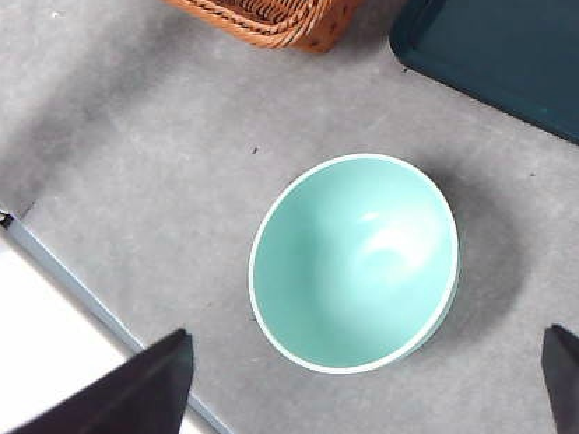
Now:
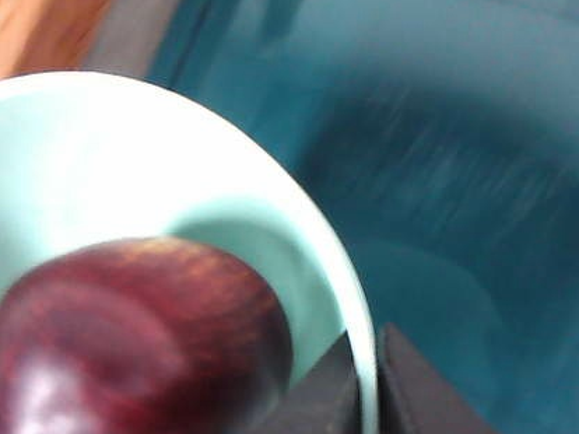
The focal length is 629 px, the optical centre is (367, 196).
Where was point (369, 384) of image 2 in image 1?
moved
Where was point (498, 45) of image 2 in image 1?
out of view
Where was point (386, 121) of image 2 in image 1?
out of view
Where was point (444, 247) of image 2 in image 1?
out of view
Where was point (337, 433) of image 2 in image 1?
on the gripper
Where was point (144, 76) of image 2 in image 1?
out of view
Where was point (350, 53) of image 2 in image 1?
out of view
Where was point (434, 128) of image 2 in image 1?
out of view
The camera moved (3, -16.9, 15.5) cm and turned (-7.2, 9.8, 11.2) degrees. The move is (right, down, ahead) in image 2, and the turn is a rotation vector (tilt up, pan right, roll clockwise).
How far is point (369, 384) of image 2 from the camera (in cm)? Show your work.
In image 1: it moved, so can't triangulate
Depth by eye ≈ 10.0 cm
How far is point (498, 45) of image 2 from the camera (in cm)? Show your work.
In image 1: out of view, so can't triangulate
Depth by eye ≈ 23.0 cm
